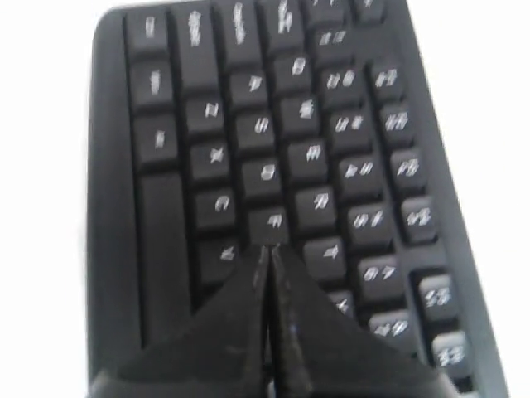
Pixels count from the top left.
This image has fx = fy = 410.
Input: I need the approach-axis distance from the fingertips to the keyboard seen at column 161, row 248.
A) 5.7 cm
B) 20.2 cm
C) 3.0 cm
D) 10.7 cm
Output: C) 3.0 cm
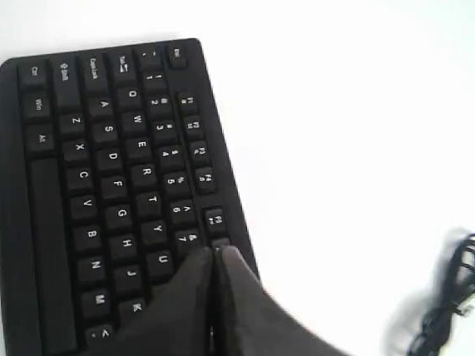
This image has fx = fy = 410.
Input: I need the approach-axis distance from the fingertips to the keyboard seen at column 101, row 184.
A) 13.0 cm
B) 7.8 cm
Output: A) 13.0 cm
